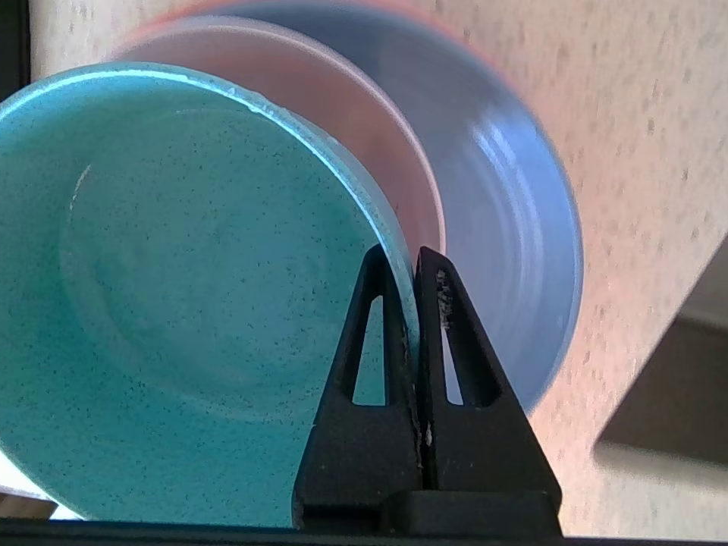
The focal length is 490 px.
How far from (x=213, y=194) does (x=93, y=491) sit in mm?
104

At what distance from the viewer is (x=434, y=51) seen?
6.86 inches

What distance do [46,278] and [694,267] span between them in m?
0.27

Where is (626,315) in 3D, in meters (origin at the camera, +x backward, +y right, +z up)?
(-0.234, 0.124, -0.020)

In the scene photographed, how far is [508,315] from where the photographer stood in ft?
0.69

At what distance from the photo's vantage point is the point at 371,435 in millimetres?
80

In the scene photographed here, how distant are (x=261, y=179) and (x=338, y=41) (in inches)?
2.27

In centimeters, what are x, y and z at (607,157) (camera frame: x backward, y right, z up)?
(-20.1, 9.8, 4.7)

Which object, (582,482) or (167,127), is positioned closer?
(167,127)

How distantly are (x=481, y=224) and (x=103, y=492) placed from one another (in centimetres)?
16.6

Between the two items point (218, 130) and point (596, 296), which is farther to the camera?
point (596, 296)

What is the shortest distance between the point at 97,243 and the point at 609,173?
0.658ft

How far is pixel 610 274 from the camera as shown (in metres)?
0.22

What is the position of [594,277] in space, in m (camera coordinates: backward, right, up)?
(-0.223, 0.104, -0.002)

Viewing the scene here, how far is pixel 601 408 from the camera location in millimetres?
257

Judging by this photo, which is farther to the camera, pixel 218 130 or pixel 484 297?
pixel 484 297

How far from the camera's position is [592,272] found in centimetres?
22.2

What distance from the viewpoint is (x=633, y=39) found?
0.18 meters

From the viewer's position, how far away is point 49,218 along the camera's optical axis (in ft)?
0.54

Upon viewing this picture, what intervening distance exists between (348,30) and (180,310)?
11.7 cm

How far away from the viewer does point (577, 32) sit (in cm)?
18.3
